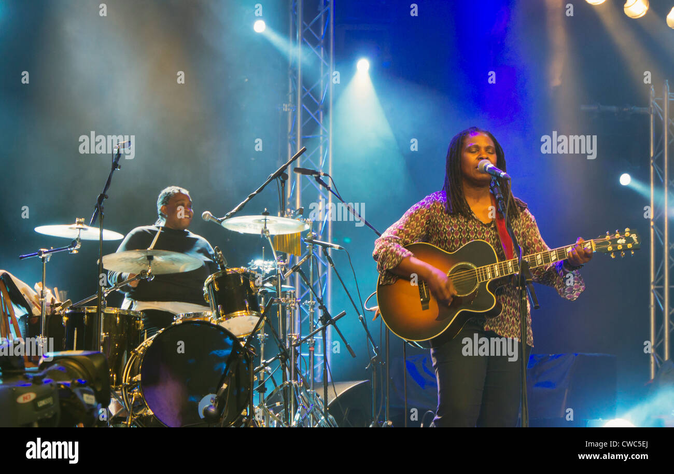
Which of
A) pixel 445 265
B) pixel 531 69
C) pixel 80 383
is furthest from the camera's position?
pixel 531 69

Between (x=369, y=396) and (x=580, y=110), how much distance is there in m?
5.32

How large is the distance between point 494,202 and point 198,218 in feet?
19.2

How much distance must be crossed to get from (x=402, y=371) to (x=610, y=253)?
4.15 metres

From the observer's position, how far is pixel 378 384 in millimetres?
7180

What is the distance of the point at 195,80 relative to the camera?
8.19 meters

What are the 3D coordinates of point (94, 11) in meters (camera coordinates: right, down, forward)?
(-3.36, -3.13, 7.82)

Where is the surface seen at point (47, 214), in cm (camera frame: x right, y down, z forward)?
(-377, -29, 735)

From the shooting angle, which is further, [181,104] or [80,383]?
[181,104]

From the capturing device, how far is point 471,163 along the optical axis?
3.22m

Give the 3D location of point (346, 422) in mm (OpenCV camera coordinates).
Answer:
(101, 1961, 5973)

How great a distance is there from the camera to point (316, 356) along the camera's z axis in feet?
24.5

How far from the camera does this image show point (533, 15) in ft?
27.8

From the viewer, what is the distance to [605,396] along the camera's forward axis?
6.59m

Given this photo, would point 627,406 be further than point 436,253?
Yes

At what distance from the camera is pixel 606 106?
828 cm

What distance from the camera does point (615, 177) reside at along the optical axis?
333 inches

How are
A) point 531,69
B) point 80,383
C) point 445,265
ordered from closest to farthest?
point 80,383 < point 445,265 < point 531,69

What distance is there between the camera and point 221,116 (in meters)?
8.28

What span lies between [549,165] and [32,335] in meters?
7.15

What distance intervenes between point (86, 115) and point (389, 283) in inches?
235

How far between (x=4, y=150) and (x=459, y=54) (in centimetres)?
663

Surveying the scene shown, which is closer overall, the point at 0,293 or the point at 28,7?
the point at 0,293
